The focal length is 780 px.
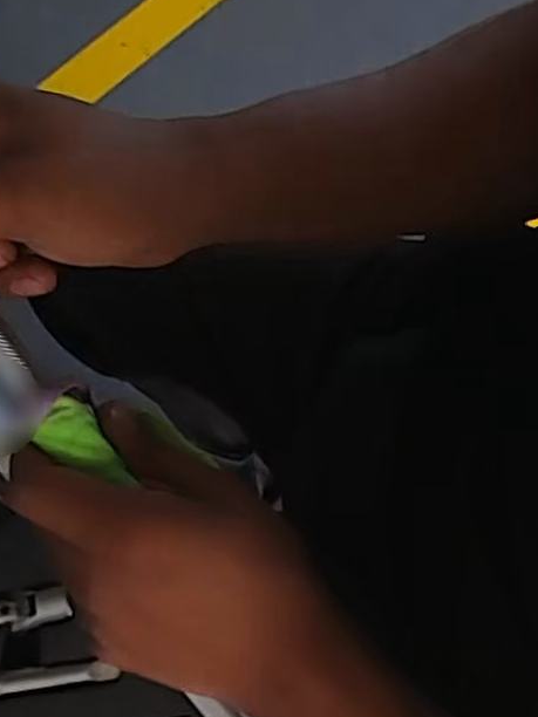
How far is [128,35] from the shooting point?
1608mm

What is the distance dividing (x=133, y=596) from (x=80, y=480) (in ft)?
0.152

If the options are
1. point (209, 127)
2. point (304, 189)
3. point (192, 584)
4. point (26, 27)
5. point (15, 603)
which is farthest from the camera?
point (26, 27)

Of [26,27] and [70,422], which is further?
[26,27]

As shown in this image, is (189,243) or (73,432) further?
(189,243)

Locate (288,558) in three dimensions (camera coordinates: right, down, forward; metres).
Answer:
(0.008, 0.079, 0.309)

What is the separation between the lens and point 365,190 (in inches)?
13.98

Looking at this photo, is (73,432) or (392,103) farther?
(392,103)

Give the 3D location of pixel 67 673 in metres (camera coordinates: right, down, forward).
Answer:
(-0.111, 0.175, 0.442)

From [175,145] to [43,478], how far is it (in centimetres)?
13.4

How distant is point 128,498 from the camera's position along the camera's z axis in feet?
0.950

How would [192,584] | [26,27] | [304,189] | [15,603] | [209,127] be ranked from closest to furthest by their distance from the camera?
[192,584] → [209,127] → [304,189] → [15,603] → [26,27]

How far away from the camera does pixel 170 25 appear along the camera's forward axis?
162.2 cm

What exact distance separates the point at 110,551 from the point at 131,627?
0.033 m

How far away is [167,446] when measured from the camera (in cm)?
31.8

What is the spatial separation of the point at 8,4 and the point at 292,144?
195.9 centimetres

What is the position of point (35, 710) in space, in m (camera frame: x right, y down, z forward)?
(-0.127, 0.194, 0.437)

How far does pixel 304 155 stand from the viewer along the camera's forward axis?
1.106 feet

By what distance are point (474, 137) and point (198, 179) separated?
13.4 centimetres

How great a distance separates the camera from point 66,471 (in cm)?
29.4

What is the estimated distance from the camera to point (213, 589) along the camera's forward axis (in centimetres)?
28.3

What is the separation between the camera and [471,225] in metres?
0.368

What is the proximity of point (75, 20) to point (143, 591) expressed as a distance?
6.836ft
